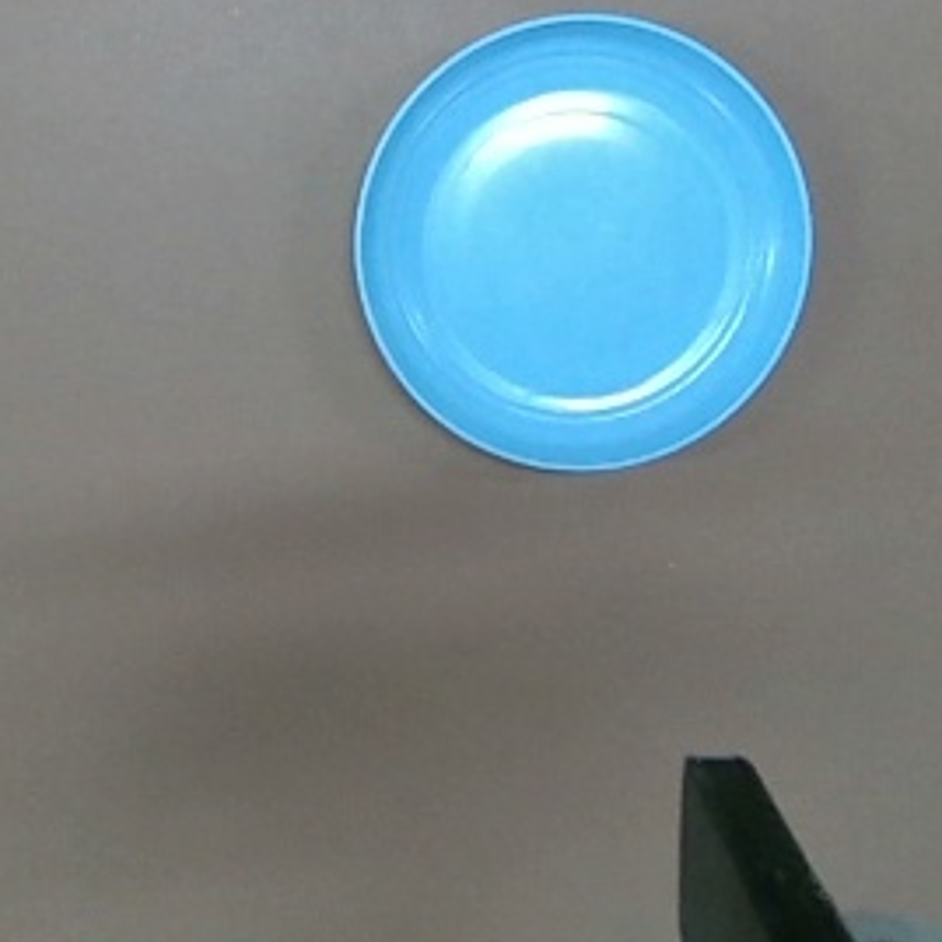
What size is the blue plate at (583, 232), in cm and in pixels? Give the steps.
Physical size ≈ 19.6 cm
Edges: (421, 404), (743, 82)
Size in the image = √((743 − 421)² + (404 − 82)²) = 455 px
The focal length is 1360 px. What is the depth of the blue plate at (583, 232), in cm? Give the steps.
Distance from the camera = focal length × physical size ÷ size in the image = 1360 × 19.6 ÷ 455 = 58.6 cm
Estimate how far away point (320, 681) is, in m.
0.62
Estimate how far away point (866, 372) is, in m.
0.61
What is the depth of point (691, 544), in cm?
62.1
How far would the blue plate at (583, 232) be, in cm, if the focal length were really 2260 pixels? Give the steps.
Distance from the camera = focal length × physical size ÷ size in the image = 2260 × 19.6 ÷ 455 = 97.4 cm
